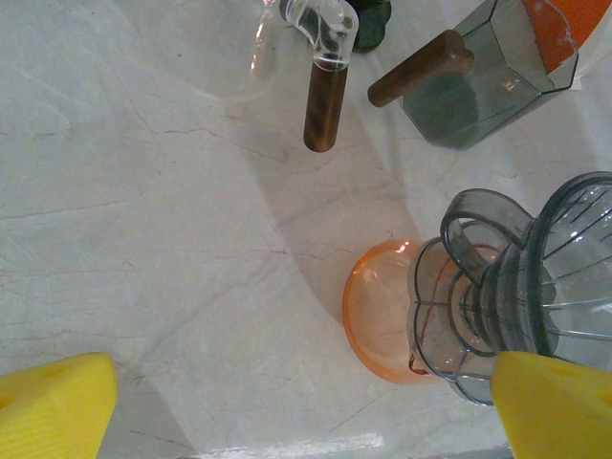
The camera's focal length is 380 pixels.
Aligning the claw with the brown-handled scoop at <445, 54> in the gripper's frame takes 9 cm to the right and 7 cm up.
The remaining forward travel before the fingers are even with the brown-handled scoop at <445, 54> is 19 cm.
